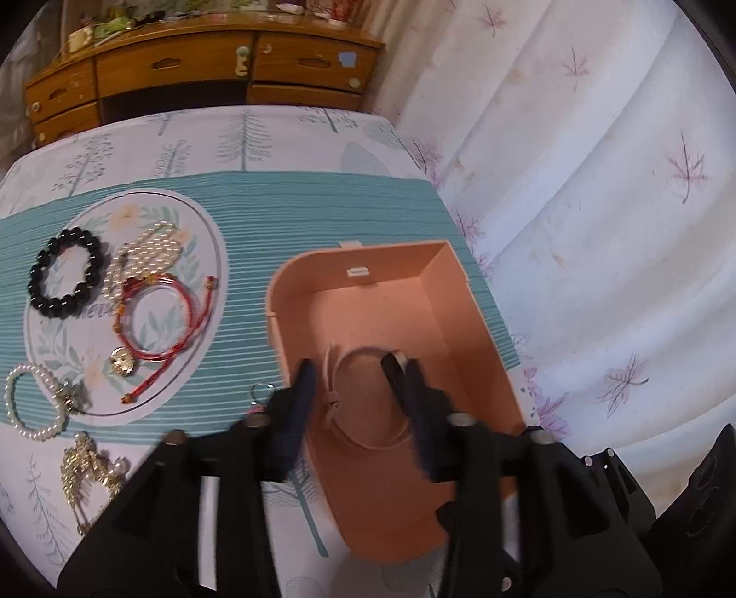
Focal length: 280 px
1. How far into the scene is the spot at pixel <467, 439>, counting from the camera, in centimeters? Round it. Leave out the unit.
7
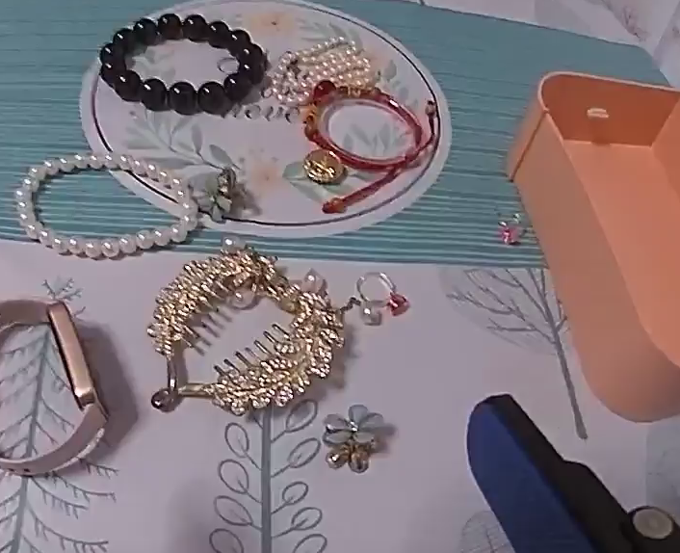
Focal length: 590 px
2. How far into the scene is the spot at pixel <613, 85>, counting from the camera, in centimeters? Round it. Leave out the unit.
32
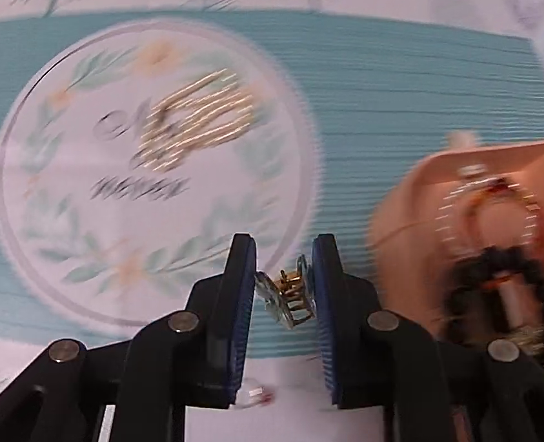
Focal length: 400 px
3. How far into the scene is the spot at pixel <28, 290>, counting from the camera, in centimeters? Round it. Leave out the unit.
19
